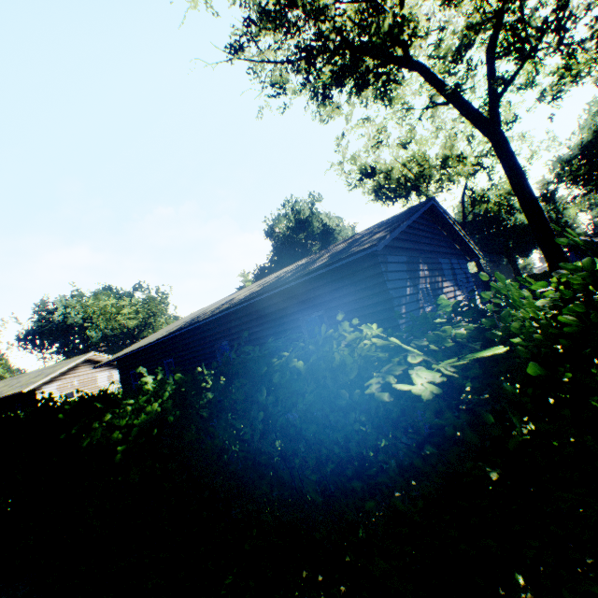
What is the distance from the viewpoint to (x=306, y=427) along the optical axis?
222cm

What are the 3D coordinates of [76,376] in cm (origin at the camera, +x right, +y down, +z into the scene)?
(-2117, 732, 2841)

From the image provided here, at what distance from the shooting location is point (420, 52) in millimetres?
17703

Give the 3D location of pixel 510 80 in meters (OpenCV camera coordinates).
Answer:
(8.26, -8.52, 11.67)

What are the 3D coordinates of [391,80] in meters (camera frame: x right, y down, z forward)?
(4.58, -10.86, 14.88)

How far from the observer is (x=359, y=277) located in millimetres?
8062

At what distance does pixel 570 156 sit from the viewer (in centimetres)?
7425

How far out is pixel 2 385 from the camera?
30.0 metres

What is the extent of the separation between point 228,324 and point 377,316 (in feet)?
21.2

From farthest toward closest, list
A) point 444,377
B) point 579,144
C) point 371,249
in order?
point 579,144, point 371,249, point 444,377

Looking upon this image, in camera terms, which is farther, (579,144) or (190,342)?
(579,144)

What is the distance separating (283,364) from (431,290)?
9136 mm

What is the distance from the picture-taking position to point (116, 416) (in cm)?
326

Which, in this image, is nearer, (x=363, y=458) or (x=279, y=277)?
(x=363, y=458)

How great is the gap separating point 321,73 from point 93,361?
3223 cm

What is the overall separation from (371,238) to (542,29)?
10210 mm

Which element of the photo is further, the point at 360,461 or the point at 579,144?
the point at 579,144

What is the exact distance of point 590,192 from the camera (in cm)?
6850

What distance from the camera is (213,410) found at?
2713mm

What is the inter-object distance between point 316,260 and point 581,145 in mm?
97016

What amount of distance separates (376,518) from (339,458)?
51 cm

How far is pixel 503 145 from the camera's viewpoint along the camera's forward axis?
1155 centimetres

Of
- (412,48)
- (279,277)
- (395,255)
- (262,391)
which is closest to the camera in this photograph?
(262,391)
